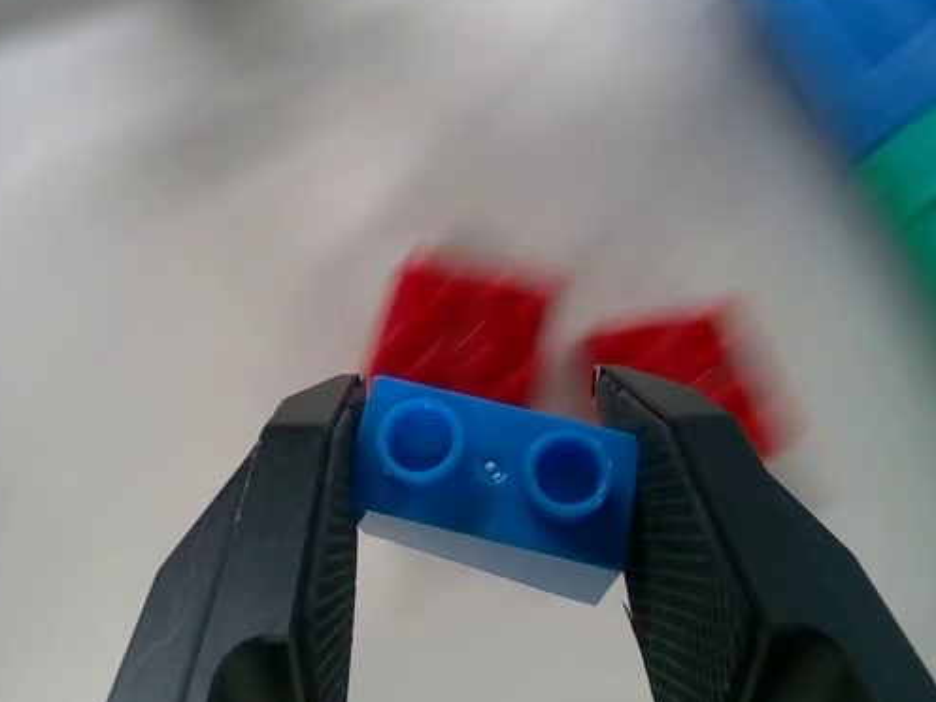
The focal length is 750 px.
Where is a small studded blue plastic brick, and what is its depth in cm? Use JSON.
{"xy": [457, 463], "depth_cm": 8.4}
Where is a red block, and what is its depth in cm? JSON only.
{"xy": [465, 321], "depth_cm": 13.6}
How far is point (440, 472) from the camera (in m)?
0.083
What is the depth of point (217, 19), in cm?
21.1
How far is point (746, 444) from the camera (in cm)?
7.4
